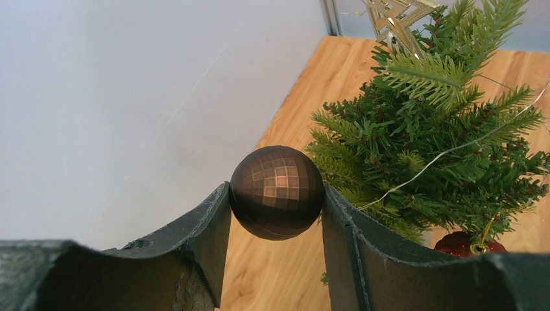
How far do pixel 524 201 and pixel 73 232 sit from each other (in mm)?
518

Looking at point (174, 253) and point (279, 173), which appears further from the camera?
point (279, 173)

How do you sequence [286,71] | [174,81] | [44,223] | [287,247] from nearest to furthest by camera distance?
1. [44,223]
2. [174,81]
3. [287,247]
4. [286,71]

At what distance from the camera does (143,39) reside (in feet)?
1.33

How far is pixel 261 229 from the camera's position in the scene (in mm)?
128

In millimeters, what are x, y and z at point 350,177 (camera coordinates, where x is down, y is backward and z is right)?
(14, -203, 51)

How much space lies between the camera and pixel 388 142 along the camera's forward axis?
0.588 feet

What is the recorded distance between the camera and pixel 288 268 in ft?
1.71

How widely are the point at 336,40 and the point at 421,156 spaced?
67.7cm

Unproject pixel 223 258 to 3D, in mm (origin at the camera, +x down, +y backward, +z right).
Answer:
(41, -113, -23)

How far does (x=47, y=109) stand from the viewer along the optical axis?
0.34m

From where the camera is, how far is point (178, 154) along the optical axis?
1.681 ft

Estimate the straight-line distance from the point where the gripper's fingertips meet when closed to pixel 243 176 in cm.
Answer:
2.6

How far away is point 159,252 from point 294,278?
1.607 feet

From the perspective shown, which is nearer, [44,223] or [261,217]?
[261,217]

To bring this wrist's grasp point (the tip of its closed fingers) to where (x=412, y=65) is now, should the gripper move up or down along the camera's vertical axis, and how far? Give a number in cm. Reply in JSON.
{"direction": "up", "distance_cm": 5.5}

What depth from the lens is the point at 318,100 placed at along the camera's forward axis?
693 mm

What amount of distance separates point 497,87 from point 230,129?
1.783ft

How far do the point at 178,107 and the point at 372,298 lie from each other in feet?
1.57

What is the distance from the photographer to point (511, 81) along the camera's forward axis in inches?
21.38

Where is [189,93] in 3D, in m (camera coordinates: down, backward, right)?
(-0.114, -0.493, -0.160)

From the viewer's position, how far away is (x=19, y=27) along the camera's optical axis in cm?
30.0

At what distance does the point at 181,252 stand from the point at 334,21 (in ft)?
2.77

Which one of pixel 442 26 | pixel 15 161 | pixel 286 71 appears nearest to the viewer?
pixel 442 26

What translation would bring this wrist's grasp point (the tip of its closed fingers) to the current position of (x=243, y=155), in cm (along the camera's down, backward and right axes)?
(-2.3, -51.1, -8.4)

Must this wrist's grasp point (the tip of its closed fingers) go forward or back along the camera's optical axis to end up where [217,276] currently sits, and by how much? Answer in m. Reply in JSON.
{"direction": "back", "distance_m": 0.048}

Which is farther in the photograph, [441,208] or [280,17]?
[280,17]
